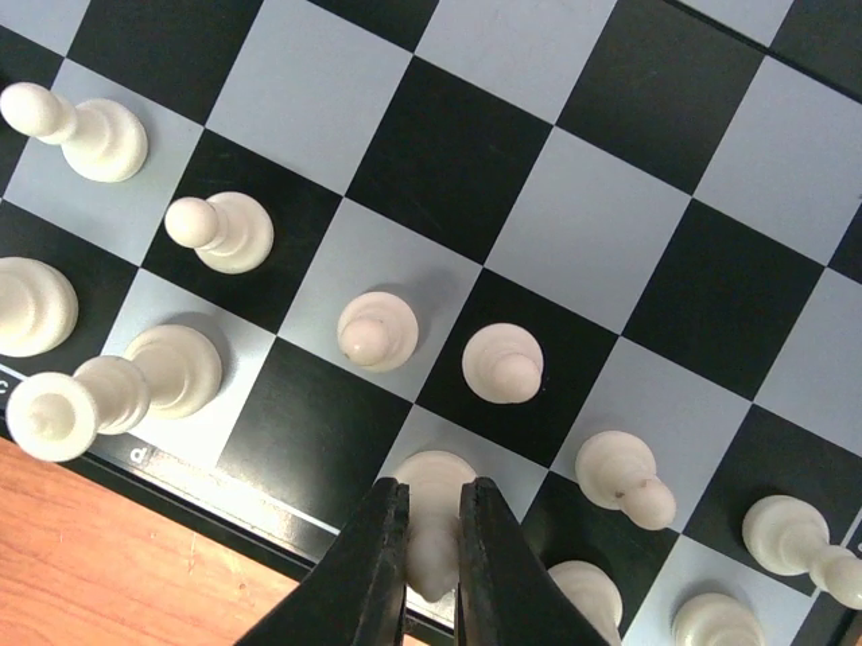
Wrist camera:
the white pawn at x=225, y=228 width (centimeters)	1.5
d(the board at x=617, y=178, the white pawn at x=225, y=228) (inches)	3.0
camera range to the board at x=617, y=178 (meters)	0.106
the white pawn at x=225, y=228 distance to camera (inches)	3.7
